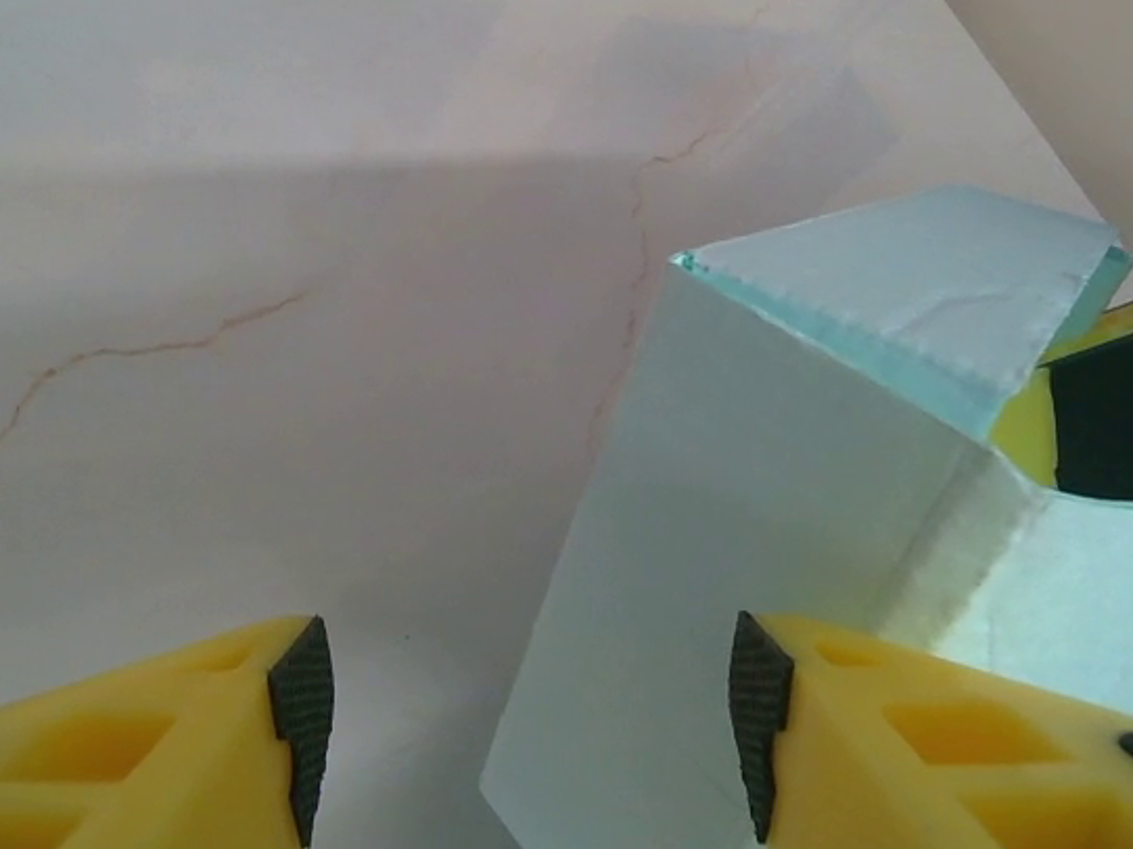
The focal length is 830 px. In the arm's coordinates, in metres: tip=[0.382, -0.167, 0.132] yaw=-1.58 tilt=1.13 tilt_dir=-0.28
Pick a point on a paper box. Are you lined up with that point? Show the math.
Paper box: at (791, 540)
Where the gripper would land, going straight down: (276, 783)
Offset right in the picture ≈ 0.026 m
Offset up in the picture ≈ 0.012 m
Picture right, in the arm's axes = (cos(yaw), sin(yaw)) = (cos(-1.58), sin(-1.58)) = (-0.009, -1.000)
Picture up, in the arm's axes = (-sin(yaw), cos(yaw)) = (1.000, -0.009)
Move = offset right · picture right + offset up · picture up = 0.026 · (-0.009, -1.000) + 0.012 · (1.000, -0.009) = (0.012, -0.026) m
New position = tip + move = (0.382, -0.167) + (0.012, -0.026) = (0.394, -0.193) m
Distance to move = √(0.012² + (-0.026)²) = 0.029 m
Lined up (within 0.02 m)? 0.029 ≥ 0.02, so no
